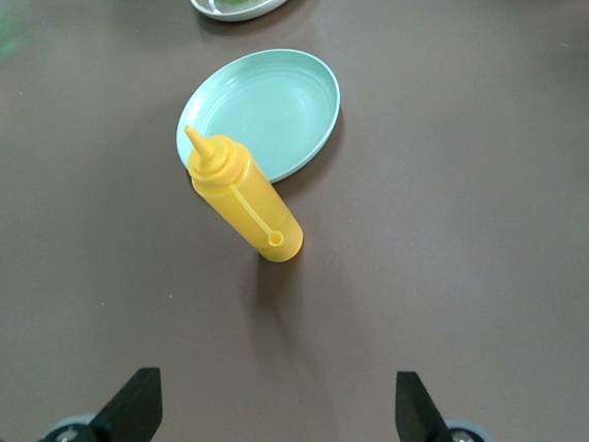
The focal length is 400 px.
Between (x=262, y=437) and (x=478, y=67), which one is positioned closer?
(x=262, y=437)

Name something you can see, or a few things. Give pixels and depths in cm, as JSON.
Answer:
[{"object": "green plate", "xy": [275, 102], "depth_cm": 48.7}, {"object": "bottle", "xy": [246, 205], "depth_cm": 29.6}, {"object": "beige plate", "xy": [246, 1], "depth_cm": 59.8}]

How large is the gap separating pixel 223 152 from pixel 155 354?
23.0cm

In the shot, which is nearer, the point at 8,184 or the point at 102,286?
the point at 102,286

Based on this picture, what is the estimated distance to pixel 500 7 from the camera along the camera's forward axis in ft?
1.51

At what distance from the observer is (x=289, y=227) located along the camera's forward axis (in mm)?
360

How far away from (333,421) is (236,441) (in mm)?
84

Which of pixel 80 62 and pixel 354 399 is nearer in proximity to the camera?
pixel 354 399

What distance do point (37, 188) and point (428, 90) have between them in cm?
52.1

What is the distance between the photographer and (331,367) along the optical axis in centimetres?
33.3

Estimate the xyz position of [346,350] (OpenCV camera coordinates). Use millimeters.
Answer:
(44, 110, 336)

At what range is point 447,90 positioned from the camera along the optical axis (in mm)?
429

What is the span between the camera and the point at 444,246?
0.35 metres

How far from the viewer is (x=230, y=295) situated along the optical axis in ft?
1.29

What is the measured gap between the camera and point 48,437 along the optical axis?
10.4 cm

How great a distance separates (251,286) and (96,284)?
188 mm

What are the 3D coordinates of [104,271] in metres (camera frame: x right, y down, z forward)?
(-0.215, 0.057, 0.457)

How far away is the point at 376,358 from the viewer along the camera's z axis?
1.069ft
